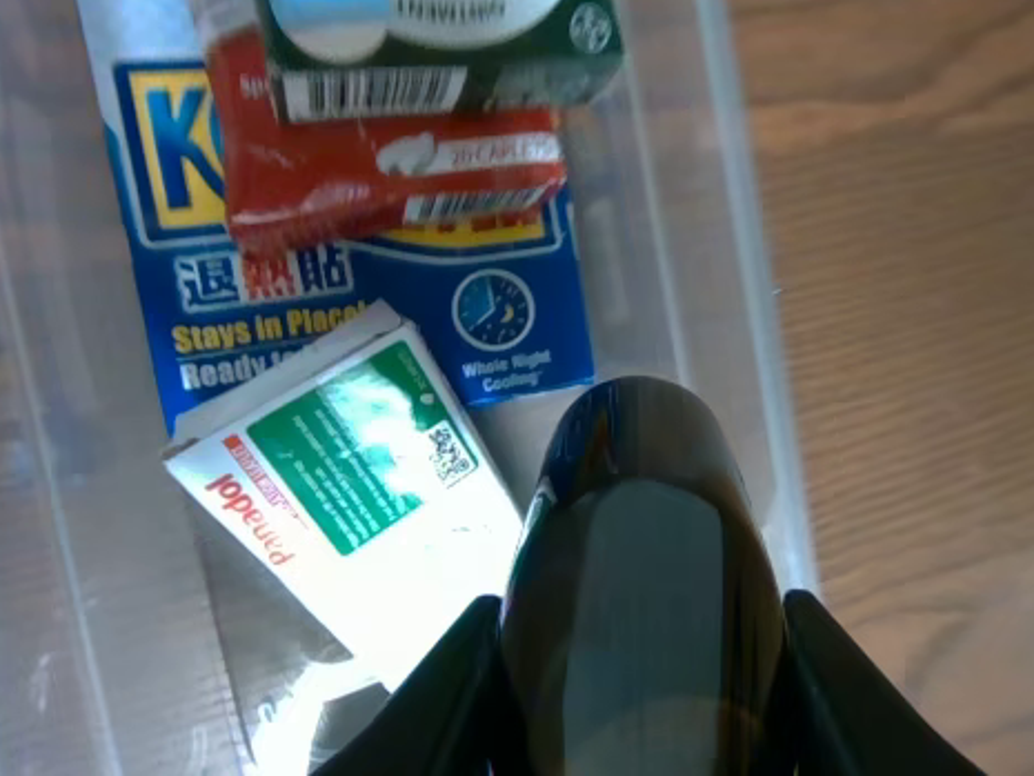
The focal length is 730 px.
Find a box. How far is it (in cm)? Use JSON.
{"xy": [434, 43], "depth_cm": 12.2}
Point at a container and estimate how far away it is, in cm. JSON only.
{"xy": [70, 612], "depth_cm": 18.1}
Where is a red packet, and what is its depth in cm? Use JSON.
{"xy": [345, 178], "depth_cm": 14.2}
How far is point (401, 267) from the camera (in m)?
0.175
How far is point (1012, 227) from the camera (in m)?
0.280
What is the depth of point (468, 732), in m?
0.068
